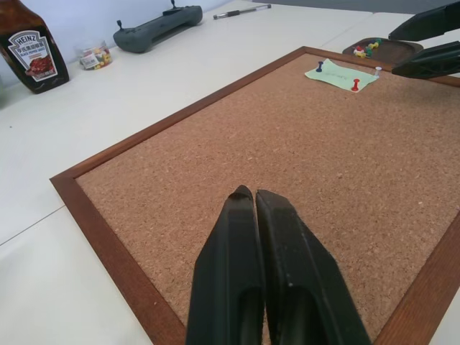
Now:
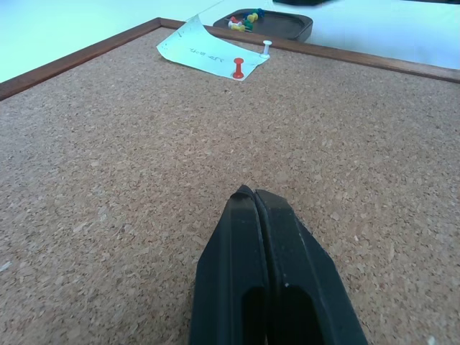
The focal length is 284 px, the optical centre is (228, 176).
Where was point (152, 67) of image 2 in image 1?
[301, 81]
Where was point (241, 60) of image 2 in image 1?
[358, 80]
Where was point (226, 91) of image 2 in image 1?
[345, 98]
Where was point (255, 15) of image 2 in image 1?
[376, 44]
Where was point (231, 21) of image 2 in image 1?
[356, 49]
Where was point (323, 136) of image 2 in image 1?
[400, 126]
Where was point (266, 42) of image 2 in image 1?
[377, 68]
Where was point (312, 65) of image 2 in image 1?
[408, 84]
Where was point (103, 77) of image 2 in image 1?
[274, 86]
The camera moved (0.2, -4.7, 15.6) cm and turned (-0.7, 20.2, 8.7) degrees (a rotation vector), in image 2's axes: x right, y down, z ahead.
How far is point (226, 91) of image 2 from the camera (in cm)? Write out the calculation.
Match in image 1: (345, 98)
Lens distortion: small
Without the rotation = (345, 98) rotated by (0.7, -20.2, -8.7) degrees = (227, 91)
Parallax in x = 227 − 226 = 1 px, too small to triangulate
Depth by eye ≈ 18.9 cm
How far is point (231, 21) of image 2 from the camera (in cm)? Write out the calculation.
Match in image 1: (356, 49)
Lens distortion: small
Without the rotation = (356, 49) rotated by (0.7, -20.2, -8.7) degrees = (230, 45)
Parallax in y = 45 − 21 = 24 px
Pixels from centre = 45 − 176 = -131 px
Depth = (focal length × move down − pixels from centre × move ahead) ÷ parallax = (284 × (-4.7) − (-131) × 15.6) ÷ 24 = (-1334.8 − (-2043.6)) ÷ 24 = 708.8 ÷ 24 = 29.5 cm
